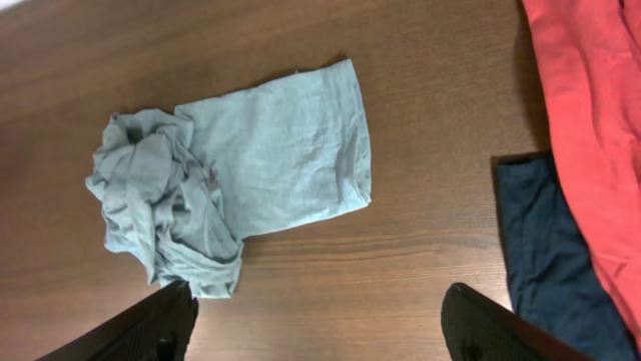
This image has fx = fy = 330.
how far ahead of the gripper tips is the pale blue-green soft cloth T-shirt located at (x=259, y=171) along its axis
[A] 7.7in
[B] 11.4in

[B]

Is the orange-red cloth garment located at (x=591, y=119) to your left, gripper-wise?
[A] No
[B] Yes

[A]

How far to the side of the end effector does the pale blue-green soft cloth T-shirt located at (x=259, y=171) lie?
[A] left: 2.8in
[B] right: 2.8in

[A]

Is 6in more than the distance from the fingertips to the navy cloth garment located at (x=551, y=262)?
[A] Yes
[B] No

[B]

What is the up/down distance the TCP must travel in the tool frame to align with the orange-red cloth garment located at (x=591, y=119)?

Up: 0.1in

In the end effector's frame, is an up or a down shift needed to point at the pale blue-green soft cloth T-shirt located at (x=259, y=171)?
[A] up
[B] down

[B]

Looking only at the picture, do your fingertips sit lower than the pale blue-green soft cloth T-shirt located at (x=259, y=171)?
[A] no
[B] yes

[B]

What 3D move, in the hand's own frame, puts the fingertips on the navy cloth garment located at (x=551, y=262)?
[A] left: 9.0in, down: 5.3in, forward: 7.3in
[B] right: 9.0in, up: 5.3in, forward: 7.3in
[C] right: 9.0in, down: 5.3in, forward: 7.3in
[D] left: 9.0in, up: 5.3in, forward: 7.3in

[C]

